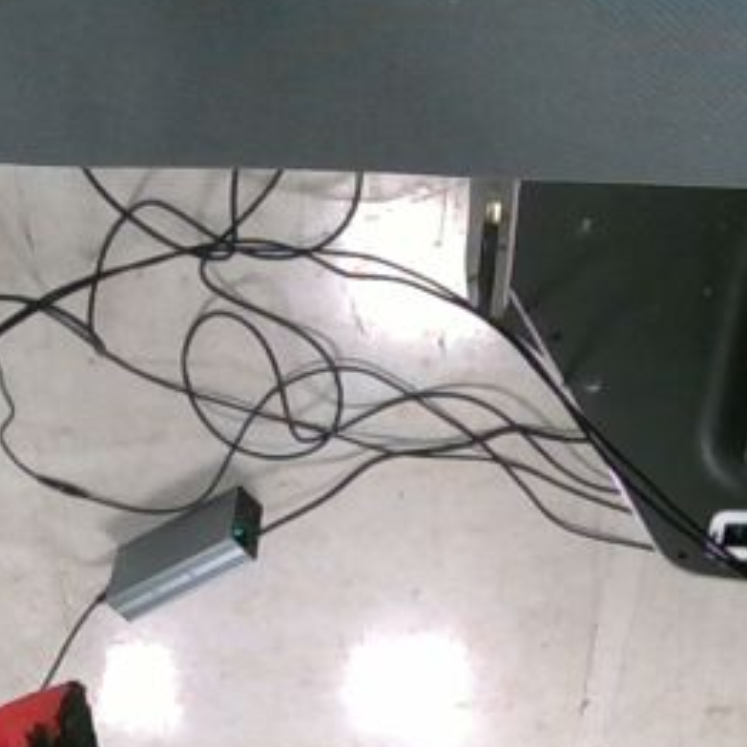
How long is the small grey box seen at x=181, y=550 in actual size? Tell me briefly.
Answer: around 0.22 m
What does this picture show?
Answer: A grey box with cables attached lies on a pale floor among tangled black cords, with a dark panel on the right and a bit of something red in the bottom left corner.
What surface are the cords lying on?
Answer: A pale, shiny floor
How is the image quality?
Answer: The image is a bit soft and grainy, with bright glare spots reflecting off the floor.
